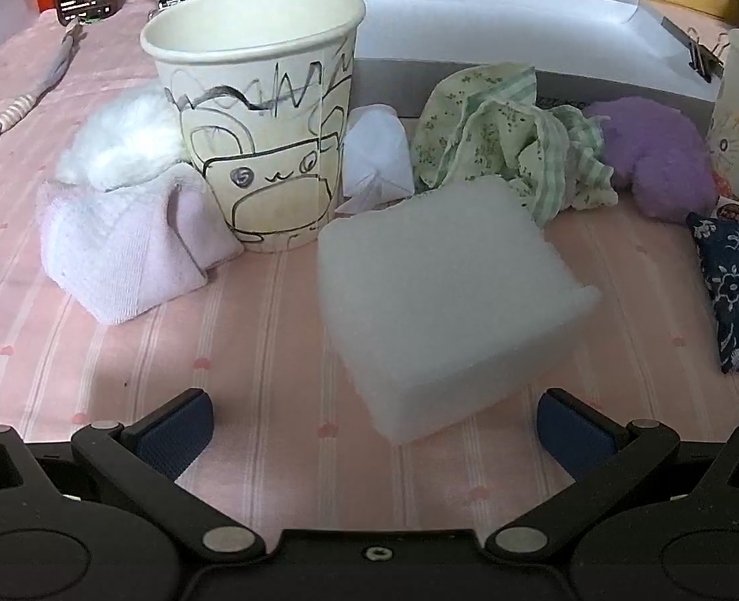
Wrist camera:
Find the distance between the spot at pixel x=29, y=374 and the camera. (Unit: millimetres)
155 mm

Could you estimate how far the spot at pixel x=727, y=229 is from the camera in millimetres?
173 mm

From where this photo was taken, how far away is the spot at pixel x=487, y=109 in millimetres?
164 mm

How far do you reckon the spot at pixel x=125, y=362 is from the spot at pixel x=208, y=29 in millimetres?
126 mm

The spot at pixel x=517, y=105 from the spot at pixel x=29, y=374, distance in millimetres?
205 mm

How much distance separates the camera from the spot at pixel x=208, y=29 in millimetres?
161 mm

Find the depth of the spot at pixel x=517, y=105. (Unit: millimetres)
160 mm

i need the depth for the spot at pixel x=125, y=362
(Unit: millimetres)
161 mm

